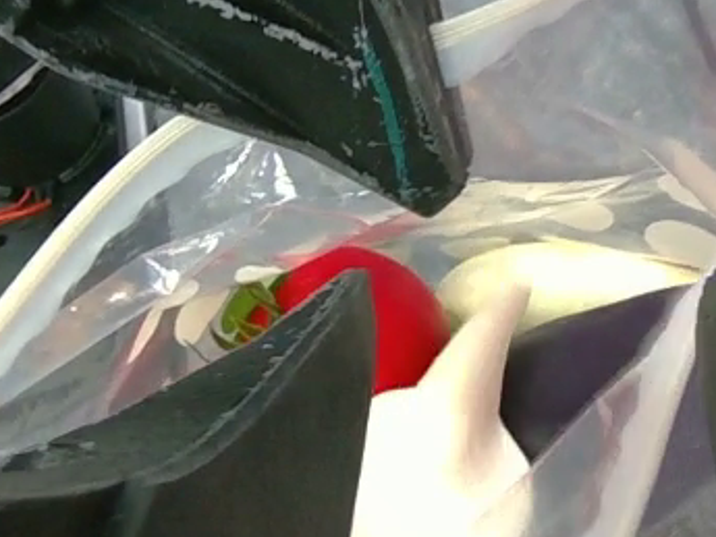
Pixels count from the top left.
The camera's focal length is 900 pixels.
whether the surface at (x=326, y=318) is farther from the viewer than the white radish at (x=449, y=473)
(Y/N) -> N
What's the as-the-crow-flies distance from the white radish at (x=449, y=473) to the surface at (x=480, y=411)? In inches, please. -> 0.7
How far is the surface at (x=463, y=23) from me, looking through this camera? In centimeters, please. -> 15.5
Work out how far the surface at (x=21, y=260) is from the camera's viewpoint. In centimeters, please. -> 43.7
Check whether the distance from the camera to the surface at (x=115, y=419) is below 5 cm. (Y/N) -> N
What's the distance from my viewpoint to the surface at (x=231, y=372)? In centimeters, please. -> 10.6
